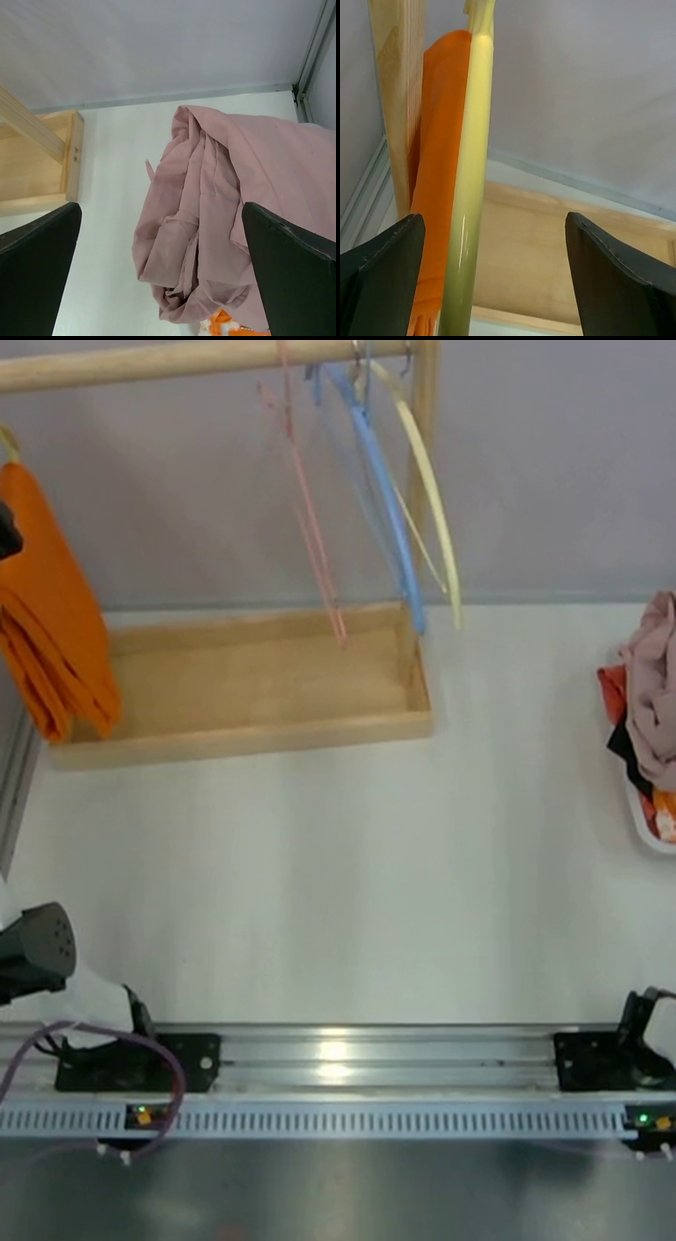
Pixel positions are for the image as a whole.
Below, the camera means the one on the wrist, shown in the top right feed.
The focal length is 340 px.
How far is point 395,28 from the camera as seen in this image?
0.525 feet

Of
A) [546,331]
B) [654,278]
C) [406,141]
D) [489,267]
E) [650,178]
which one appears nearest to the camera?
[654,278]

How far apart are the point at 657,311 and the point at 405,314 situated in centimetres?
8.7

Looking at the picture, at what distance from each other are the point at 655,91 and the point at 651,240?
33.3cm

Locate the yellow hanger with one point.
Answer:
(468, 186)

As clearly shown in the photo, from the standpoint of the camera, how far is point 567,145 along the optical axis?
680 millimetres

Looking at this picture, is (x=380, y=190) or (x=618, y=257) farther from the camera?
(x=380, y=190)

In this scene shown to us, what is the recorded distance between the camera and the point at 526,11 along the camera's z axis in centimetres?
46.4

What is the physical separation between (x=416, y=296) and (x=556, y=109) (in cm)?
46.7

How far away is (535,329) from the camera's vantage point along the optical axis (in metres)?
0.54

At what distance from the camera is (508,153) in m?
0.74

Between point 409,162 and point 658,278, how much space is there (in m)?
0.24

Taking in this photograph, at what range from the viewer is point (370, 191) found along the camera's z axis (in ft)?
2.10

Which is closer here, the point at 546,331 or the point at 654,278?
the point at 654,278

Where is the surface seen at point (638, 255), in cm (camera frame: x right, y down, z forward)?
(3.8, 2.5, 10.0)

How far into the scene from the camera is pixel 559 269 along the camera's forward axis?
63.5 cm

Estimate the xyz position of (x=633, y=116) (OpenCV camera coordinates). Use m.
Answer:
(0.209, -0.086, 0.580)

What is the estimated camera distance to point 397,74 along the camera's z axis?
0.617 feet
